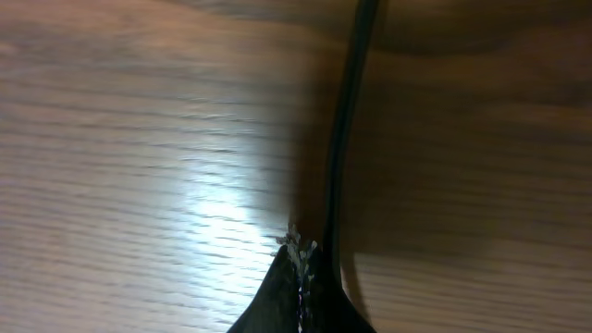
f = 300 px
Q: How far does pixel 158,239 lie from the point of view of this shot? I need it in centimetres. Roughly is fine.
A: About 11 cm.
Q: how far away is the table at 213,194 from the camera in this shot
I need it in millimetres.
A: 100 mm from the camera.
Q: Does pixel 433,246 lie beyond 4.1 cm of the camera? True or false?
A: true
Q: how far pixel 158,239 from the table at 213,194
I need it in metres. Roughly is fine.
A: Roughly 0.03 m in a straight line.
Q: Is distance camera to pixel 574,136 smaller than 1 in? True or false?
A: false
